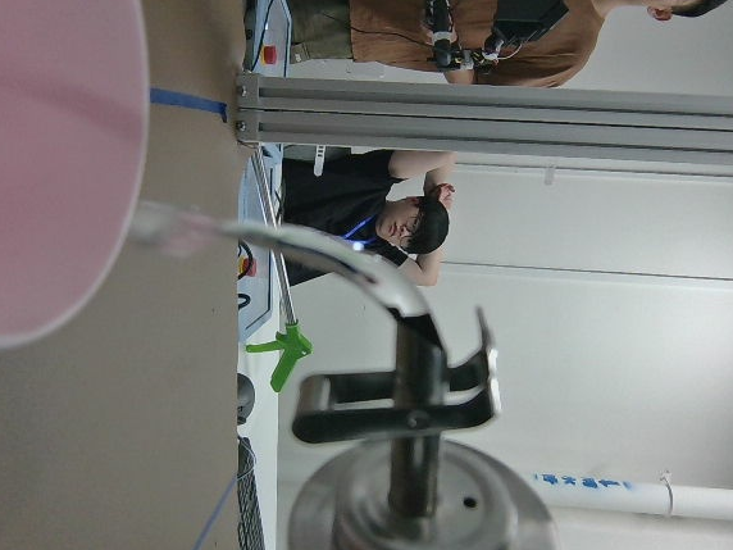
depth at the spot at pixel 526,267	2544 mm
the spot at pixel 71,130 camera distance	118 mm
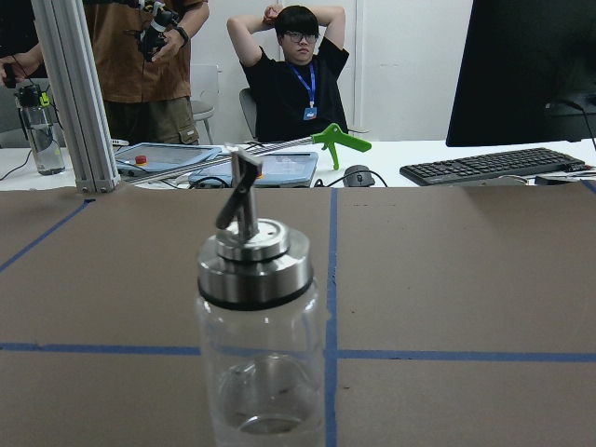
depth at the spot at pixel 241,410	194 mm
the spot at pixel 218,290 camera distance	175 mm
